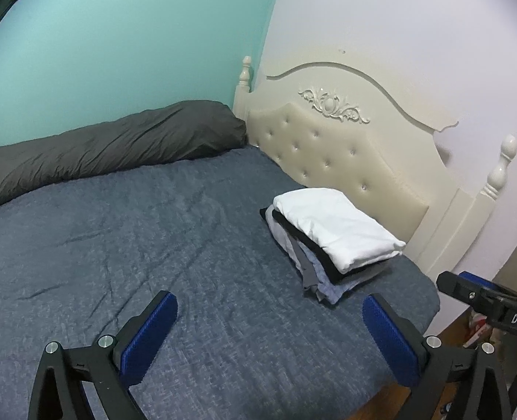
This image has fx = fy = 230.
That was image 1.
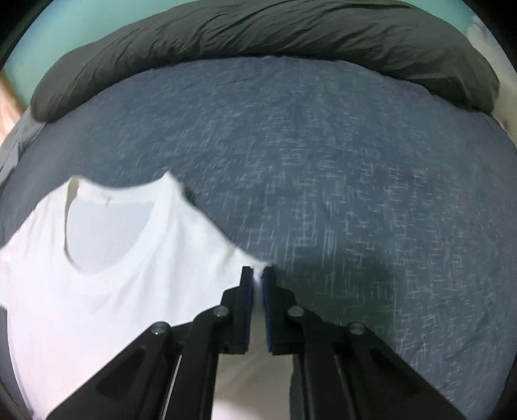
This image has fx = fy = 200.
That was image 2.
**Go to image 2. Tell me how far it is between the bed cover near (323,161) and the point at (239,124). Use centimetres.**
11.0

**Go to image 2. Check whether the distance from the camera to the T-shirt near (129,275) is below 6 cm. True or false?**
False

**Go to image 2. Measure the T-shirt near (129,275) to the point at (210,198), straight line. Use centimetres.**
9.9

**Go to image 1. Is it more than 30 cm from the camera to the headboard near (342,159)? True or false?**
True

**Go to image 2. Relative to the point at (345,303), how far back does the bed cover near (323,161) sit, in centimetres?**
5.8

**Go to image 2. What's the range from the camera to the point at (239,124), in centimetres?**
21.9

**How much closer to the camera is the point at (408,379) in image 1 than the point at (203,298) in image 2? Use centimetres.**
7.2

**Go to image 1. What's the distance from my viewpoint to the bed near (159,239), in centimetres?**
62.8

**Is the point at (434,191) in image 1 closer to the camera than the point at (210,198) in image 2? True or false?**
False

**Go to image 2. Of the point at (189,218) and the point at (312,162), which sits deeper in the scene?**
point at (312,162)

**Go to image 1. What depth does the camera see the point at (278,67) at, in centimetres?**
98.7

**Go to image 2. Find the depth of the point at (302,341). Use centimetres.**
6.4

